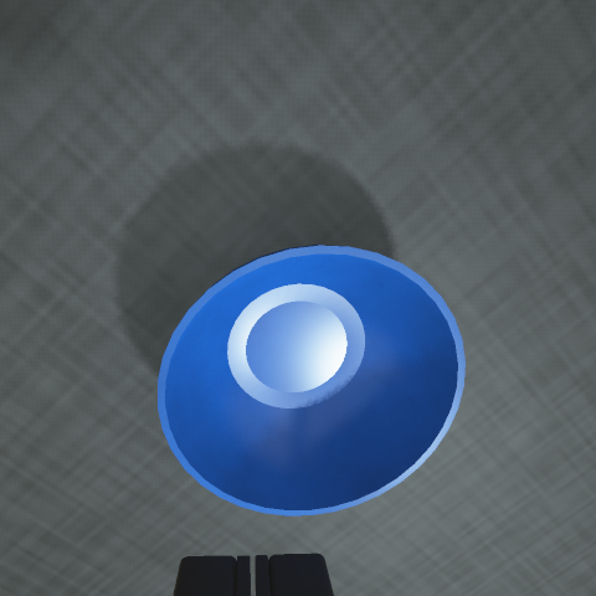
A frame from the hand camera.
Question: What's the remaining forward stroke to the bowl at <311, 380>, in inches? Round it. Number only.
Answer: 6

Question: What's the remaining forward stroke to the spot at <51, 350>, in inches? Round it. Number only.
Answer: 5

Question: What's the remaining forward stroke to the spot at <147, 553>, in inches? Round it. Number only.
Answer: 7

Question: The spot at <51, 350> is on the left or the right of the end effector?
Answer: left

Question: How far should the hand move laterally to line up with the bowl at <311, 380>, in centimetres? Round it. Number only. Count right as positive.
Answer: 3

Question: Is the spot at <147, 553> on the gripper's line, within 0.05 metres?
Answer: no

